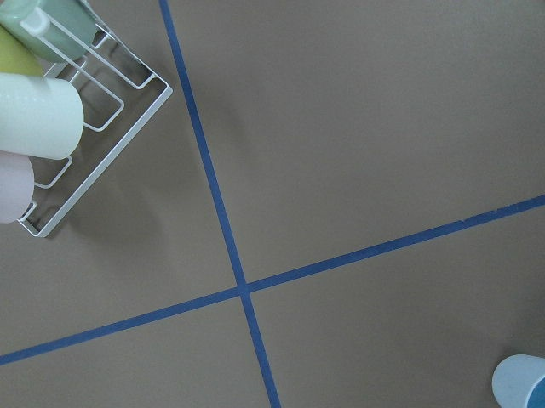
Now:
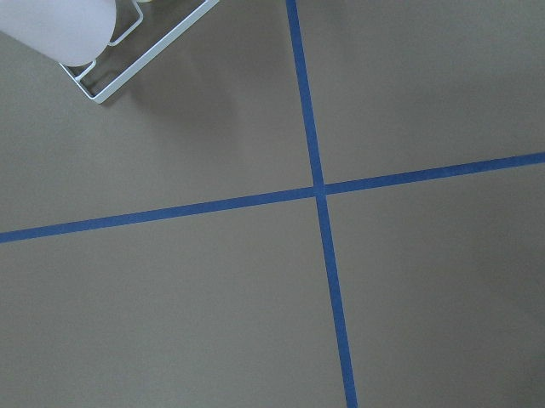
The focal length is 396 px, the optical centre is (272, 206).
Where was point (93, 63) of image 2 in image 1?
[34, 204]
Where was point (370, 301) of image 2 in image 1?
[302, 388]
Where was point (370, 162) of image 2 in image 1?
[285, 257]
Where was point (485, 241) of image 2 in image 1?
[400, 317]
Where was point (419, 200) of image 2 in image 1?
[333, 286]
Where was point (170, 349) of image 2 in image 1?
out of view
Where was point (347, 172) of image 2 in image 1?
[265, 270]
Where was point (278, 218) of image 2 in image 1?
[209, 320]
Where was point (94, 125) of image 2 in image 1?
[40, 256]
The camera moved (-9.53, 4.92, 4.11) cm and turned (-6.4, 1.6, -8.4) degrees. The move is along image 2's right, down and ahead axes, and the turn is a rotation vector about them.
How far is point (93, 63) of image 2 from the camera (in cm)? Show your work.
In image 1: (34, 204)
Lens distortion: small
Corrected for the turn = (34, 204) rotated by (6.4, -1.6, 8.4) degrees = (22, 123)
Disparity in x = 22 - 93 = -71 px
Pixels from centre = 22 - 272 = -250 px
Depth = (focal length * move right - pixels from centre * move ahead) / disparity = (396 * (-9.53) - (-250) * 4.11) / (-71) = (-3773.88 - (-1027.5)) / (-71) = -2746.38 / (-71) = 38.7 cm
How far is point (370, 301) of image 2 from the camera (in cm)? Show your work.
In image 1: (302, 388)
Lens distortion: small
Corrected for the turn = (302, 388) rotated by (6.4, -1.6, 8.4) degrees = (267, 338)
Disparity in x = 267 - 370 = -103 px
Pixels from centre = 267 - 272 = -5 px
Depth = (focal length * move right - pixels from centre * move ahead) / disparity = (396 * (-9.53) - (-5) * 4.11) / (-103) = (-3773.88 - (-20.55)) / (-103) = -3753.33 / (-103) = 36.4 cm
